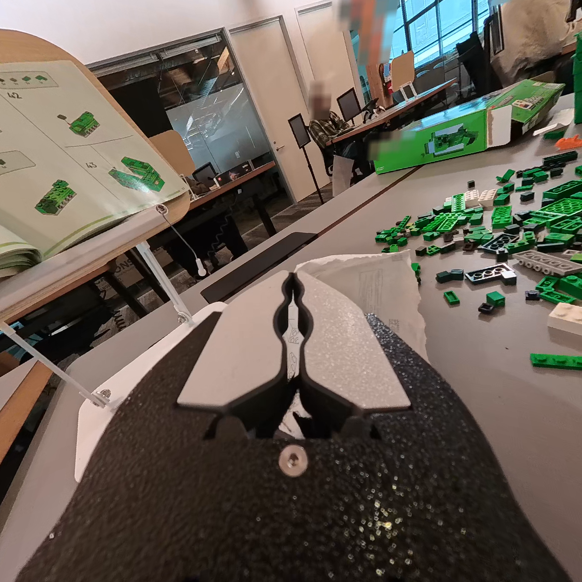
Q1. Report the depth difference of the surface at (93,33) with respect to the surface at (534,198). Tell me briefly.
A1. 2310 mm more distance.

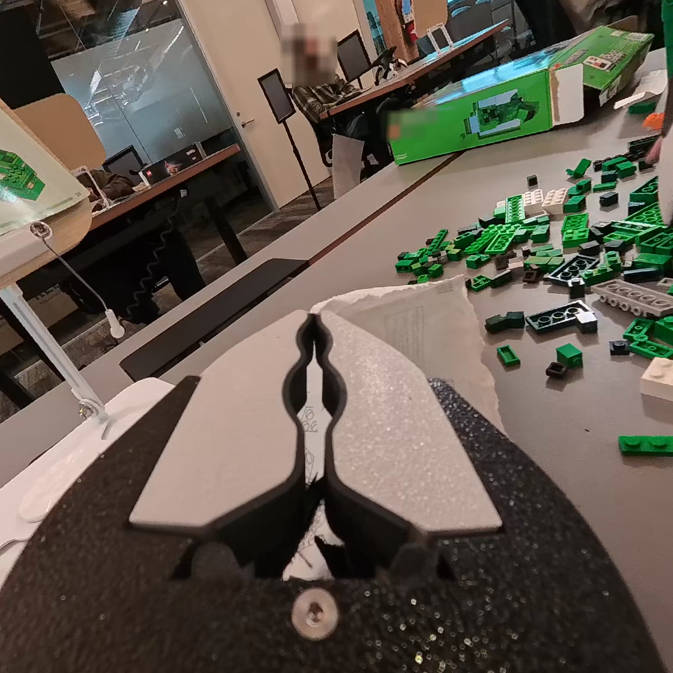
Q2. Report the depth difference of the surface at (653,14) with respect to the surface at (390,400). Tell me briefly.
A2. 1535 mm more distance.

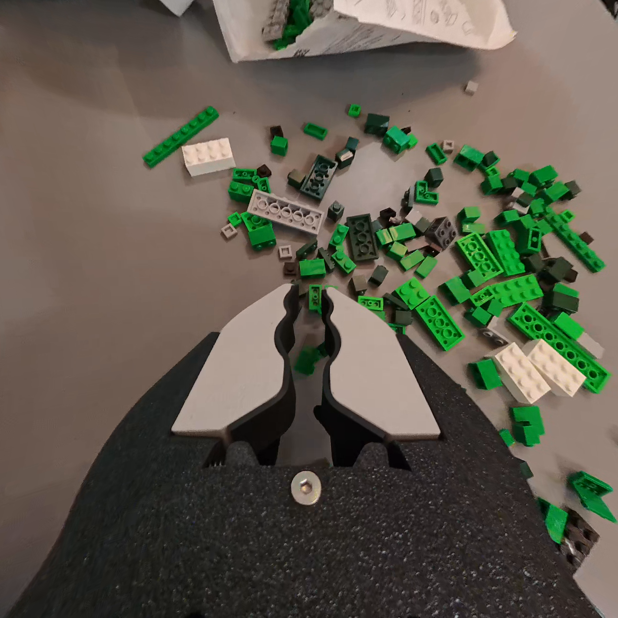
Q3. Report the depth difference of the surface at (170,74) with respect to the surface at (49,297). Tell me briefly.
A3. 40 mm more distance.

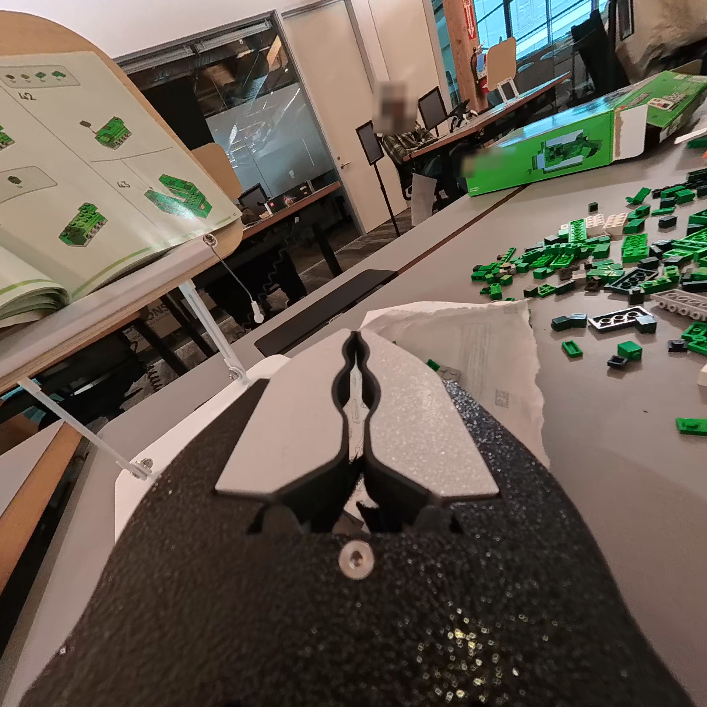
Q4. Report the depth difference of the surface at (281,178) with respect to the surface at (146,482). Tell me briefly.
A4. 3295 mm more distance.

